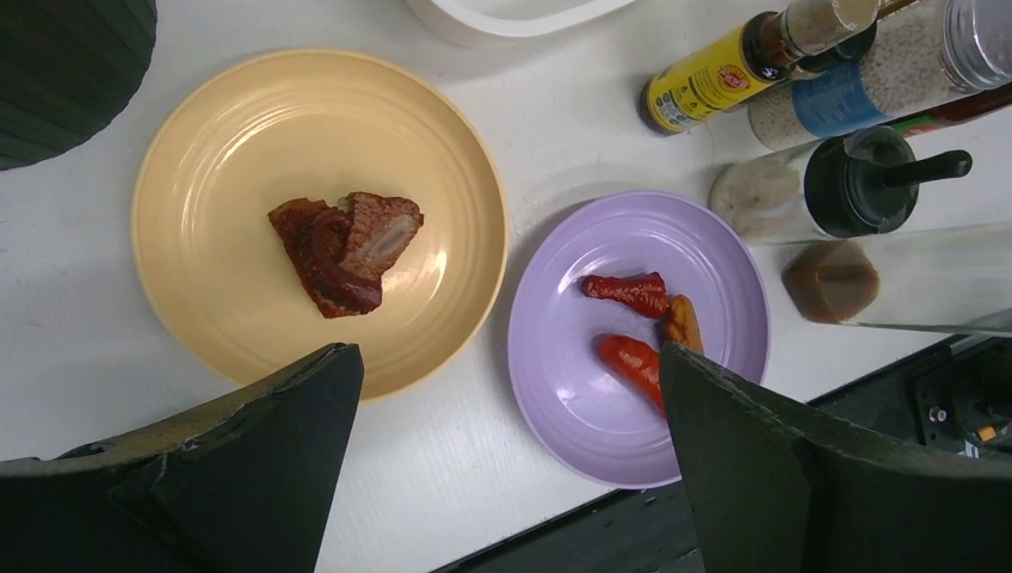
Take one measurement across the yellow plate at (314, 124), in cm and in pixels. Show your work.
Physical size ~ 19.9 cm
Opposite edges: (134, 201), (506, 241)
Size in the image = sqrt((506 - 134)**2 + (241 - 201)**2) = 374 px
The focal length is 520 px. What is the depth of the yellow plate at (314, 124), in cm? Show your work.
Distance = focal length * physical size / size in the image = 520 * 19.9 / 374 = 27.7 cm
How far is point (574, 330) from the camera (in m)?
0.35
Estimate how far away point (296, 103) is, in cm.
29.5
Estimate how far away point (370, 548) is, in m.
0.33
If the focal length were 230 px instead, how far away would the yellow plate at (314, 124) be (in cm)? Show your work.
Distance = focal length * physical size / size in the image = 230 * 19.9 / 374 = 12.2 cm
